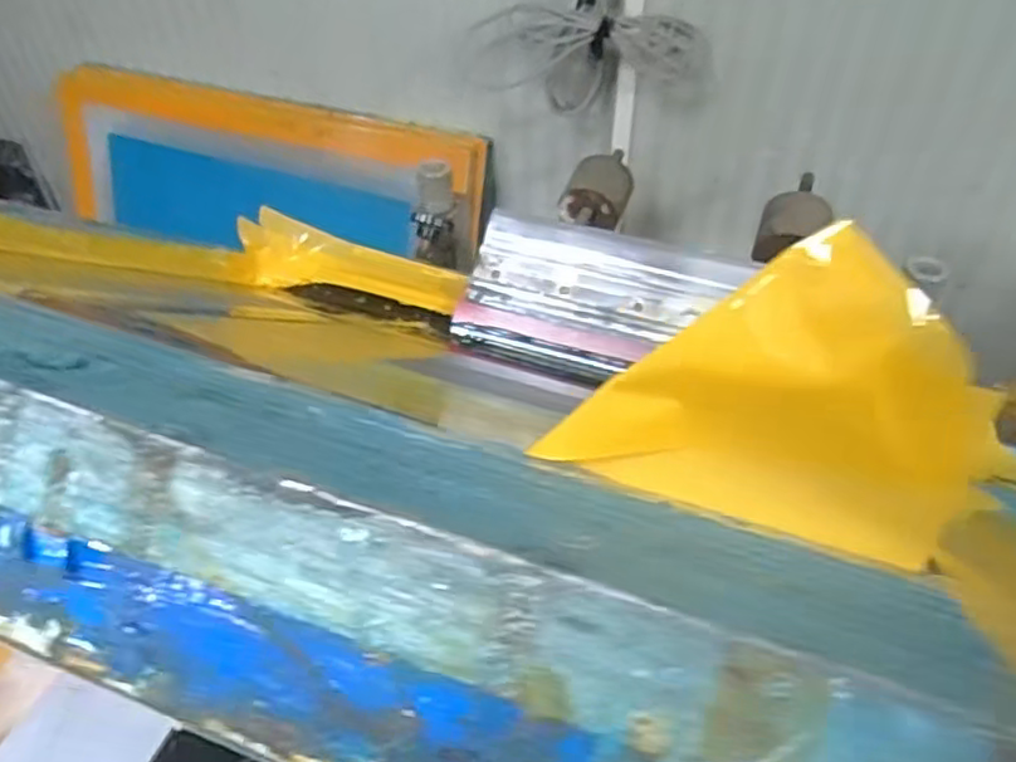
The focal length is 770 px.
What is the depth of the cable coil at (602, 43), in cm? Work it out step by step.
Edge pixels: (475, 60), (710, 60)
Real size ≈ 30.9 cm
Apparent size = 710 - 475 = 235 px
Depth = focal length × real size / apparent size = 770 × 30.9 / 235 = 101.2 cm
